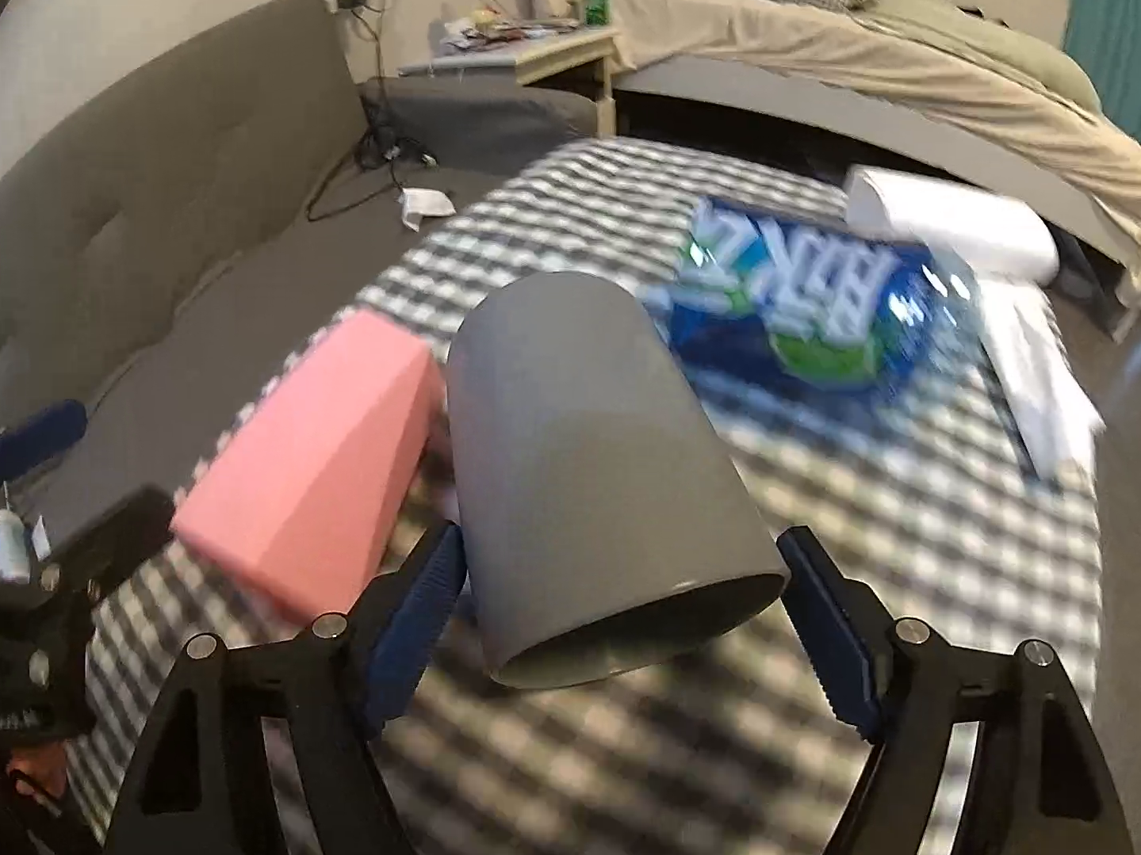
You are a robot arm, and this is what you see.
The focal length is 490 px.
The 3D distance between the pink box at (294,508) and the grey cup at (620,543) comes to 8.4 cm.
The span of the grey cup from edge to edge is 6.0 cm.
